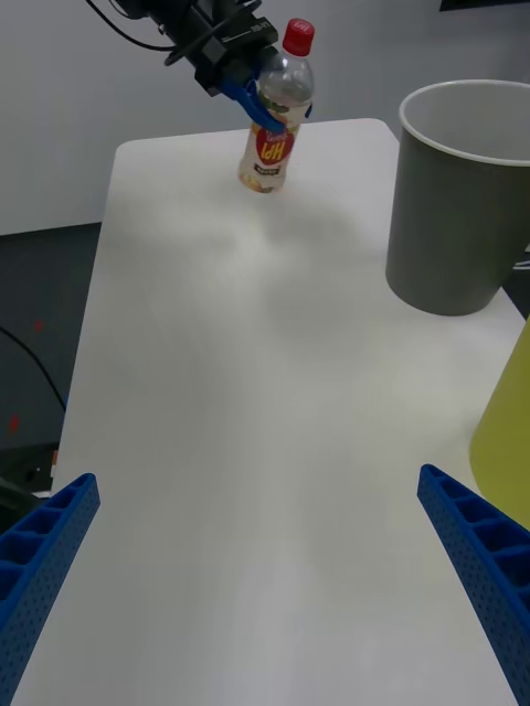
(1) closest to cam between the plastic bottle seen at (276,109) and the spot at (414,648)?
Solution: The spot at (414,648)
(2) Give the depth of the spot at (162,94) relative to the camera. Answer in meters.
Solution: 1.569 m
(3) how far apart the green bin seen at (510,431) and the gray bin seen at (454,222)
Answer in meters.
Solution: 0.230 m
